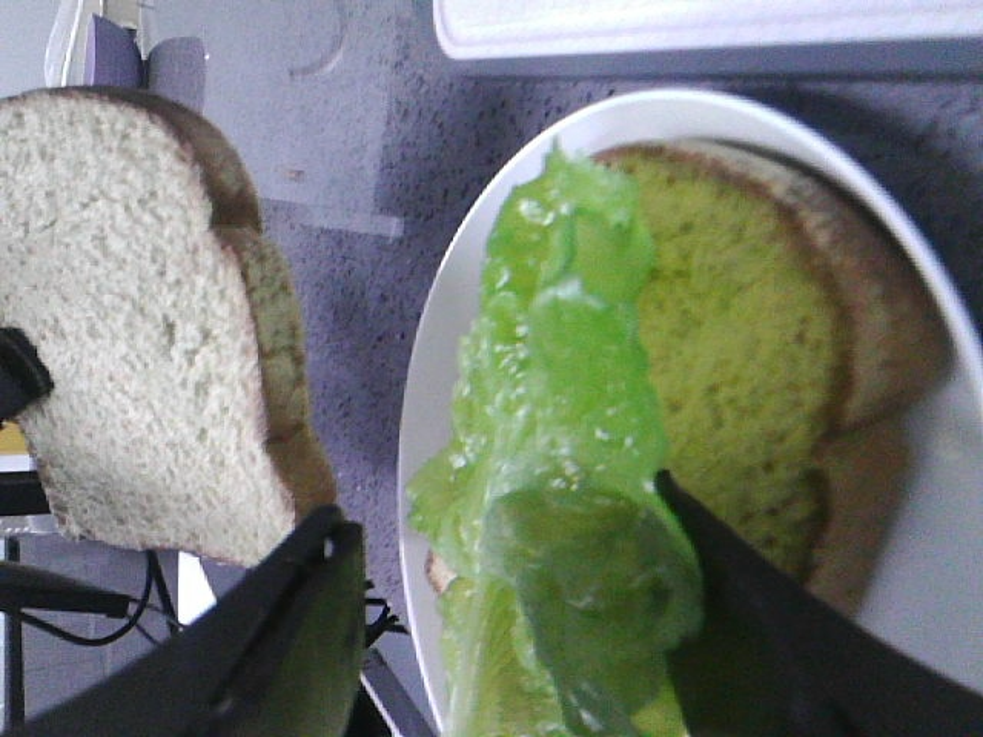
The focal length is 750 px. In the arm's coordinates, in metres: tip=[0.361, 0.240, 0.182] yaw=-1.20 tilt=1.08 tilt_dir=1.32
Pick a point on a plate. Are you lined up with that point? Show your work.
Plate: at (923, 605)
Spot straight below the gripper: (506, 558)
Gap right in the image ≈ 0.027 m
Gap up in the image ≈ -0.010 m
Image right, in the arm's axes = (cos(yaw), sin(yaw)) = (cos(-1.20), sin(-1.20)) = (0.362, -0.932)
Image up, in the arm's axes = (-sin(yaw), cos(yaw)) = (0.932, 0.362)
Move = gap right × image right + gap up × image up = 0.027 × (0.362, -0.932) + (-0.010) × (0.932, 0.362) = (0.000, -0.029) m
New position = tip + move = (0.361, 0.240) + (0.000, -0.029) = (0.361, 0.211) m
Length of the move = √(0.000² + (-0.029)²) = 0.029 m
Lined up (within 0.02 m)? 0.029 ≥ 0.02, so no
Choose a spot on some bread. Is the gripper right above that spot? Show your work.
Bread: at (145, 284)
Spot straight below the gripper: (506, 558)
Gap right in the image ≈ -0.115 m
Gap up in the image ≈ 0.066 m
Image right, in the arm's axes = (cos(yaw), sin(yaw)) = (cos(-1.20), sin(-1.20)) = (0.362, -0.932)
Image up, in the arm's axes = (-sin(yaw), cos(yaw)) = (0.932, 0.362)
Move = gap right × image right + gap up × image up = -0.115 × (0.362, -0.932) + 0.066 × (0.932, 0.362) = (0.020, 0.131) m
New position = tip + move = (0.361, 0.240) + (0.020, 0.131) = (0.381, 0.371) m
Length of the move = √(0.020² + 0.131²) = 0.133 m
Lined up (within 0.02 m)? 0.133 ≥ 0.02, so no
